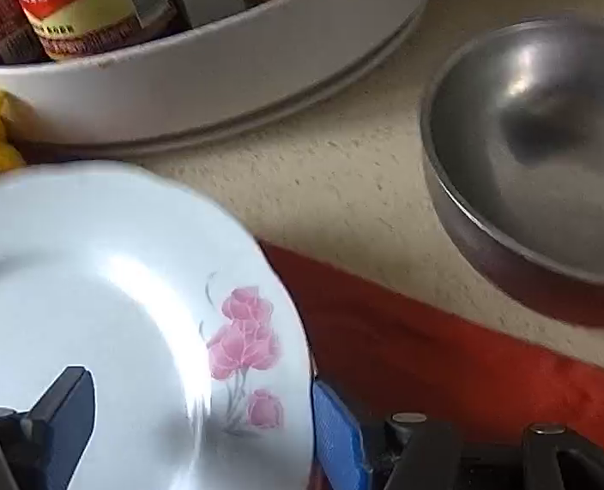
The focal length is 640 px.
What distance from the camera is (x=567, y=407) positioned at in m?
0.171

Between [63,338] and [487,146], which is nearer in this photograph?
[63,338]

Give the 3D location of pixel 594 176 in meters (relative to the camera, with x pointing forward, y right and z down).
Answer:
(0.199, 0.099, -0.022)

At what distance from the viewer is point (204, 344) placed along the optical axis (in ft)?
0.492

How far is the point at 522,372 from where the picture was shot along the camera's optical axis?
18.1cm

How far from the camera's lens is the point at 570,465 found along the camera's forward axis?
83 millimetres

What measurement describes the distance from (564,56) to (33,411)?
195 mm

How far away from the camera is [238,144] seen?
0.873ft

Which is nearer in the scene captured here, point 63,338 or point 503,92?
point 63,338

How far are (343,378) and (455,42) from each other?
0.596 feet

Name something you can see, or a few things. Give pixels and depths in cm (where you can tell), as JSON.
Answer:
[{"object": "large steel bowl", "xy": [600, 172], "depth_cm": 19.9}, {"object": "desk", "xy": [347, 172], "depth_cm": 24.8}, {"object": "red cloth", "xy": [578, 412]}]

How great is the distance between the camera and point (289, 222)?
0.776 feet

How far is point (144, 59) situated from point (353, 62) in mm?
92

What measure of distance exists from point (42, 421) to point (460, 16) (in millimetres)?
281

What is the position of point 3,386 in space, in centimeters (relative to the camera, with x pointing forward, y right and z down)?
(15.9, -8.1, 4.0)

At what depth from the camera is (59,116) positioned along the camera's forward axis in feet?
0.806

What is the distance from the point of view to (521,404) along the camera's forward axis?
0.573ft

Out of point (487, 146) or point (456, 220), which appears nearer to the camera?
point (456, 220)
